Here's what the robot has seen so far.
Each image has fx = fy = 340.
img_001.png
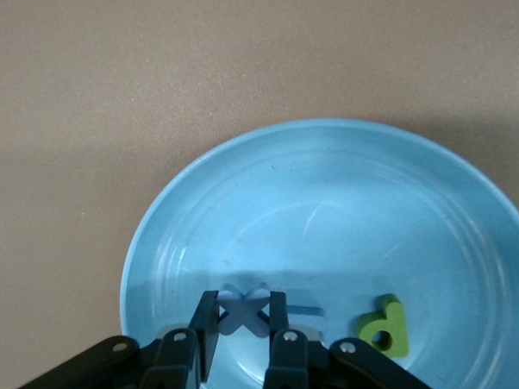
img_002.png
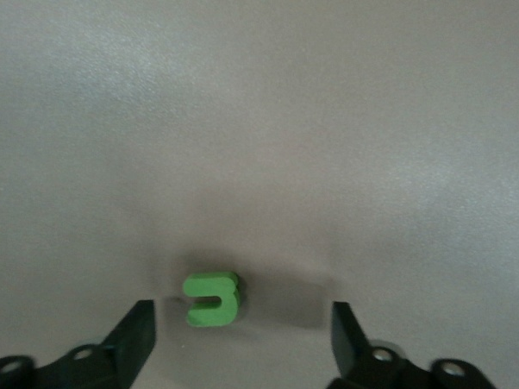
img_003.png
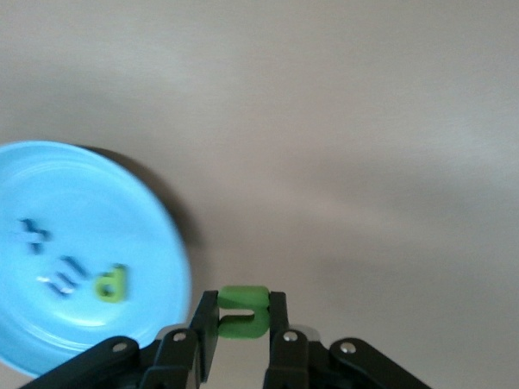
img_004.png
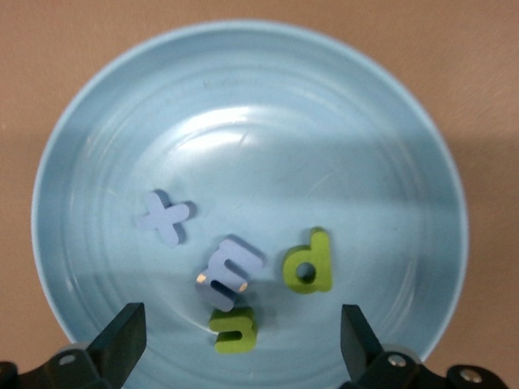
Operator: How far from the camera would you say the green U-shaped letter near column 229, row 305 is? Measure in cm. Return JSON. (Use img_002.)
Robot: {"value_cm": 15.1}
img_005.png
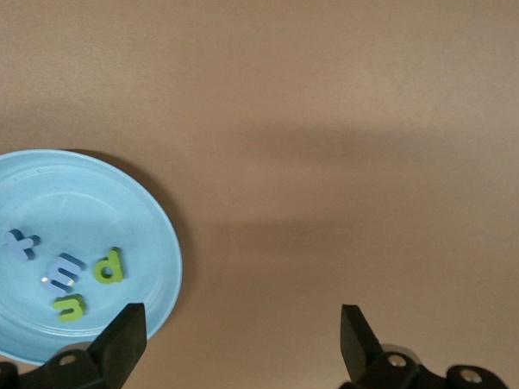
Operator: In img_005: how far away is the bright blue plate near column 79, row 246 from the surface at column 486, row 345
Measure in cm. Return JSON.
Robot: {"value_cm": 47.0}
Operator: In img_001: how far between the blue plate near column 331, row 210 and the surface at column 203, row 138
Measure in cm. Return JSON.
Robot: {"value_cm": 7.5}
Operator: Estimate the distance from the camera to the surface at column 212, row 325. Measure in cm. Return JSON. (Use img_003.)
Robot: {"value_cm": 14.2}
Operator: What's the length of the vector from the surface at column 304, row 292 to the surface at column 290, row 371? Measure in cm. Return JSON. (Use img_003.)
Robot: {"value_cm": 17.9}
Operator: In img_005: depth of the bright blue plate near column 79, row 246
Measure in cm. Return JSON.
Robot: {"value_cm": 30.1}
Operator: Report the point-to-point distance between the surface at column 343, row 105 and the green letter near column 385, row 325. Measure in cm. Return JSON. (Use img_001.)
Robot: {"value_cm": 11.2}
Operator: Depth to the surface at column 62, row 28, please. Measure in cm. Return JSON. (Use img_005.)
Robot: {"value_cm": 26.2}
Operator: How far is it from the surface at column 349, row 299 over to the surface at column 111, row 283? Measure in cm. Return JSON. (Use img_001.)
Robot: {"value_cm": 13.7}
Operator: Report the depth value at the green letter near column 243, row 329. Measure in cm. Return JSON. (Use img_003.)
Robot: {"value_cm": 14.9}
